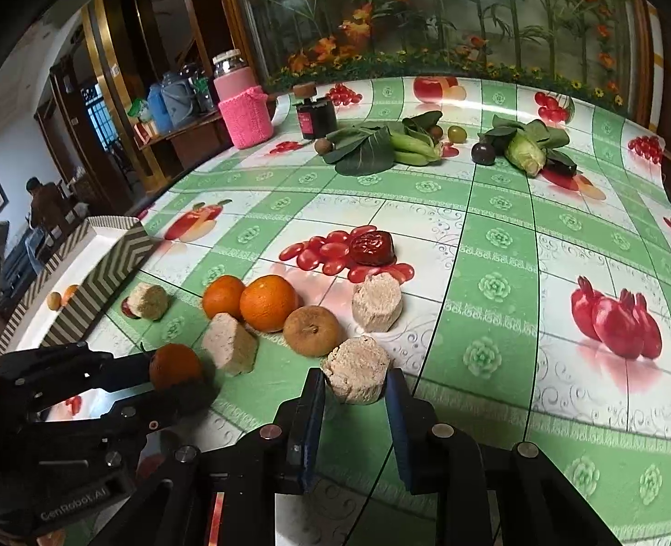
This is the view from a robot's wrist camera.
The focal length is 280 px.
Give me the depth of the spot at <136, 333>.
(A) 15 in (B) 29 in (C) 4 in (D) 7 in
(D)
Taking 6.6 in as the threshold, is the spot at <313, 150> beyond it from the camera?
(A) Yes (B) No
(A)
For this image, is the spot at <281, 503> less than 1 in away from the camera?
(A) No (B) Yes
(A)
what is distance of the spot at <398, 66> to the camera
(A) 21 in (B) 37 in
(B)
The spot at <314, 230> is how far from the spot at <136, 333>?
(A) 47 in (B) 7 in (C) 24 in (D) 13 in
(B)
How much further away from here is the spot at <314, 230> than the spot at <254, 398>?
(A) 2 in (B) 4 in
(B)
